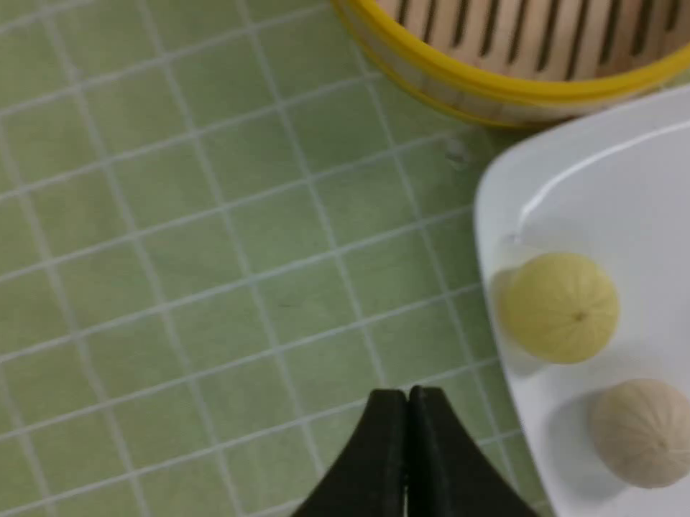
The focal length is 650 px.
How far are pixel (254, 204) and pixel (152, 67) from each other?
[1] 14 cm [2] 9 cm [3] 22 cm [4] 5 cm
2
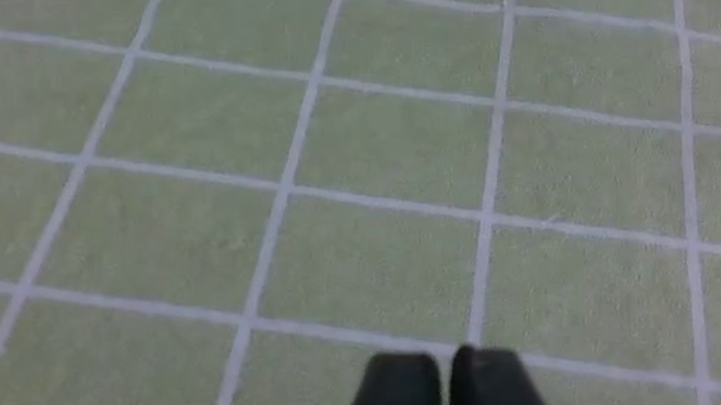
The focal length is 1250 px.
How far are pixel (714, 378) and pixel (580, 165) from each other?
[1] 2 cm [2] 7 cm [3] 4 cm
2
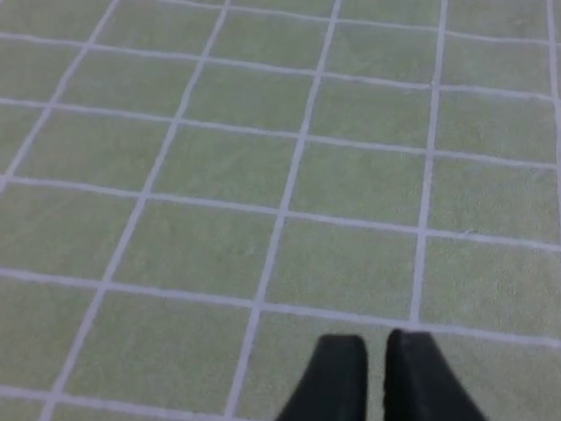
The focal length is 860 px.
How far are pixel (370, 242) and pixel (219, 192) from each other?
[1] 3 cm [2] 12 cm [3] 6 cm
3
